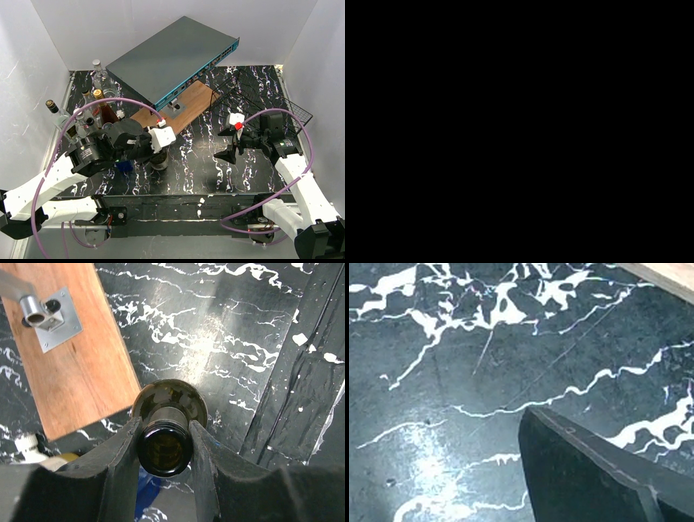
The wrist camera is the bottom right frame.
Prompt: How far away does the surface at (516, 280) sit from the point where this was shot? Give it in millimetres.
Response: 372 millimetres

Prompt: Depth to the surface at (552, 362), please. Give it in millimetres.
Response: 365 millimetres

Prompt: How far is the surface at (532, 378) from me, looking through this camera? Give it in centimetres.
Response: 35.9 centimetres

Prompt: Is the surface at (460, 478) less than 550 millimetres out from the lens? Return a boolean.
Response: True

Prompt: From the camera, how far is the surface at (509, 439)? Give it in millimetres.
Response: 346 millimetres

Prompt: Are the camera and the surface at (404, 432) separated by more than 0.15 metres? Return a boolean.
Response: True

